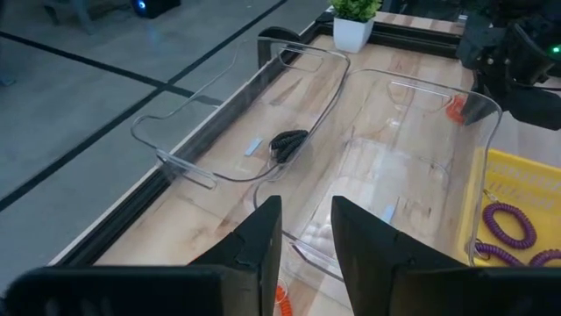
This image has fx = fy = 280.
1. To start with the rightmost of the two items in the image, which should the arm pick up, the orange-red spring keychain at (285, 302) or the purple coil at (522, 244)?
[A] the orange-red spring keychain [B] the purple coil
[B]
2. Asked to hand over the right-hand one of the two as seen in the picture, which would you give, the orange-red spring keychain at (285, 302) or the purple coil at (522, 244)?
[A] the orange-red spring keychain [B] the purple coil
[B]
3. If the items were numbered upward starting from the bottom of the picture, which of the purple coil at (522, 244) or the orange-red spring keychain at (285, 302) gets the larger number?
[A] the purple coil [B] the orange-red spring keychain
[A]
